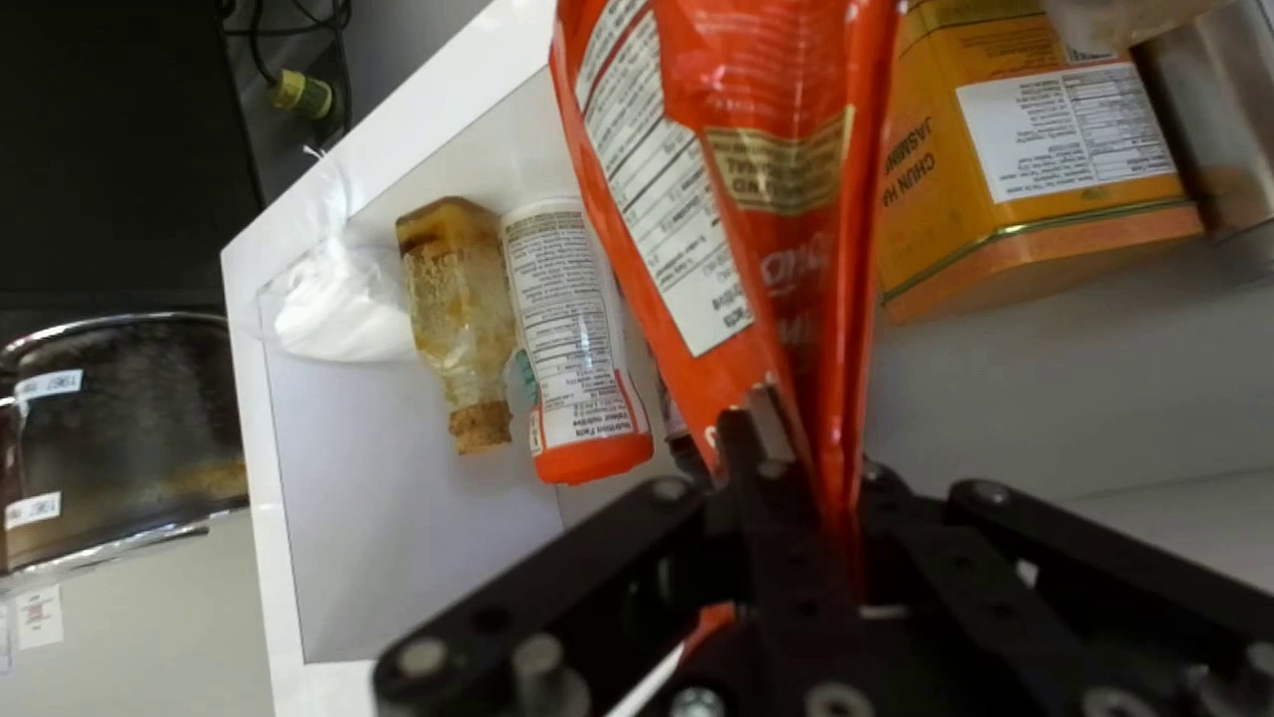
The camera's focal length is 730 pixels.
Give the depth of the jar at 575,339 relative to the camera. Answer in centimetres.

36.2 centimetres.

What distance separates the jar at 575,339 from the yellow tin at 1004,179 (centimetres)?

19.9 centimetres.

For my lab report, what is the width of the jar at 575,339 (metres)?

0.051 metres.

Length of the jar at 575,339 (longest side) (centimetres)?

14.4 centimetres.

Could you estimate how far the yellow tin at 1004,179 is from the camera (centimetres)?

25.2 centimetres.

